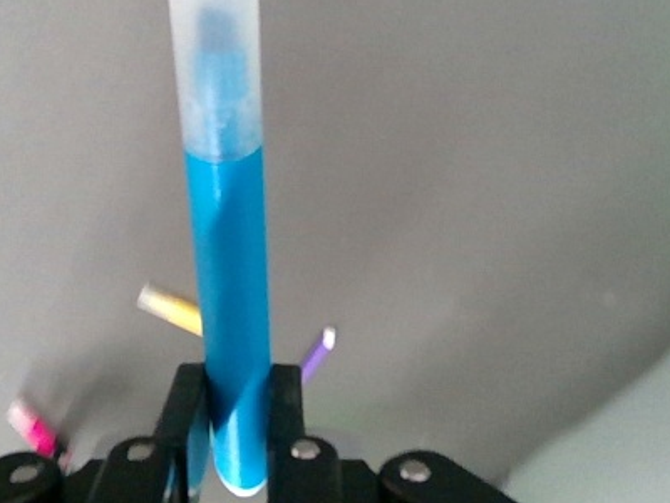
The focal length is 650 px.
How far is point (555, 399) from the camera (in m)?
0.894
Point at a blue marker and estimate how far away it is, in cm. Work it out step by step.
Location: (228, 265)
Endpoints: (191, 225), (265, 218)
Apparent size = √((265 − 191)² + (225 − 218)²) = 74 px
True size ≈ 1.5 cm
Distance from the camera = focal length × true size / apparent size = 650 × 1.5 / 74 = 13.2 cm
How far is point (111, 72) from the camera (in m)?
0.497
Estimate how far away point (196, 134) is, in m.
0.121
